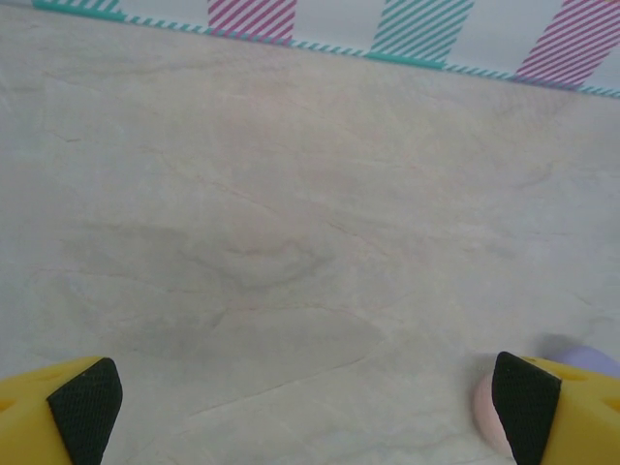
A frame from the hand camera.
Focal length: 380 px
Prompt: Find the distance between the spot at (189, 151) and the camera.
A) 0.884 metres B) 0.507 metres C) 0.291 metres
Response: C)

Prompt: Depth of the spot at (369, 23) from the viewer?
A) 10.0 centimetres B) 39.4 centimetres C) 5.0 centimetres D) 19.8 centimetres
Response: B)

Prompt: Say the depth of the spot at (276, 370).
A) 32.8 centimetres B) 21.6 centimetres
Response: B)

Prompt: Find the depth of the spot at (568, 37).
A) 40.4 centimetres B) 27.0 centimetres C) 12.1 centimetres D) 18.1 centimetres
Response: A)

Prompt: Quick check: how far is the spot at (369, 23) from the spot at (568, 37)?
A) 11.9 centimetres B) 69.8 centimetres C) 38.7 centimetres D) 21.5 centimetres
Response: D)

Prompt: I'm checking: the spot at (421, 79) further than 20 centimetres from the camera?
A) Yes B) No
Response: A)

